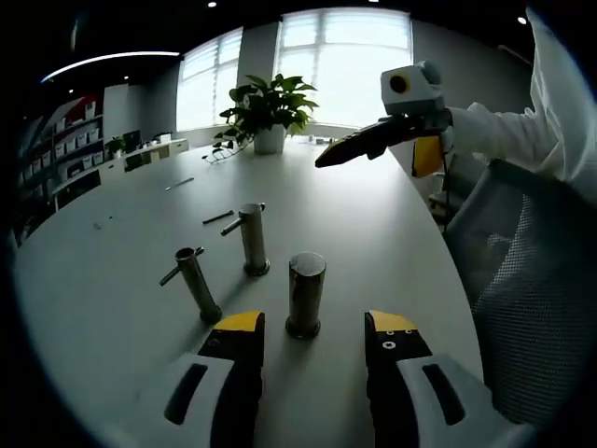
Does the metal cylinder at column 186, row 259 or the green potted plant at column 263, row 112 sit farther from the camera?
The green potted plant

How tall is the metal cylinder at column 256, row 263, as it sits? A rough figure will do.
64 millimetres

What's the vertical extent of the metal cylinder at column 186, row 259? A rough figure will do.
63 millimetres

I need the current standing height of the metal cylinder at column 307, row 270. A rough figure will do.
65 millimetres

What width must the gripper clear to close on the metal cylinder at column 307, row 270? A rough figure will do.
17 millimetres

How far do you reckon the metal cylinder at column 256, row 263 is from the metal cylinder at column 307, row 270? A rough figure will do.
92 millimetres

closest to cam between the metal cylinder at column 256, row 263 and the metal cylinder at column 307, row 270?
The metal cylinder at column 307, row 270

